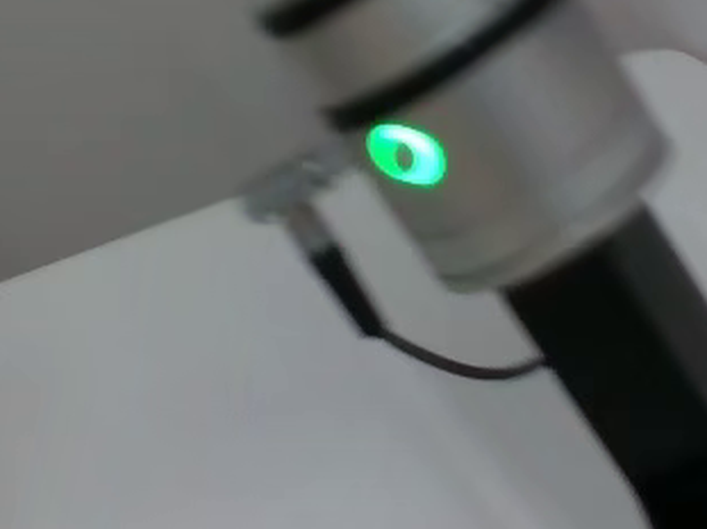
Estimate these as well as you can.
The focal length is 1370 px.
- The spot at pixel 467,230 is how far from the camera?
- 11.7 inches.
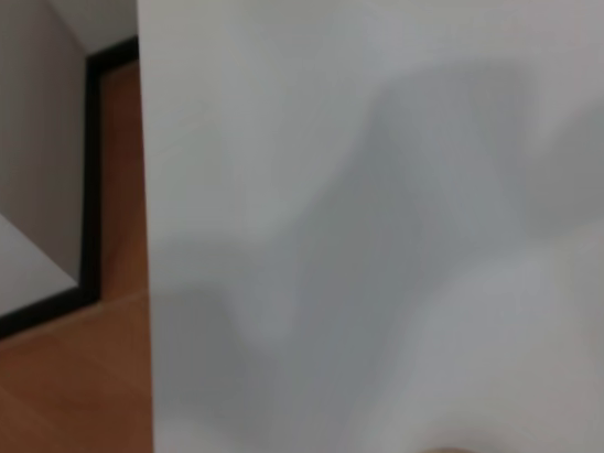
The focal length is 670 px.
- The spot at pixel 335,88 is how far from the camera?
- 15.2 inches.
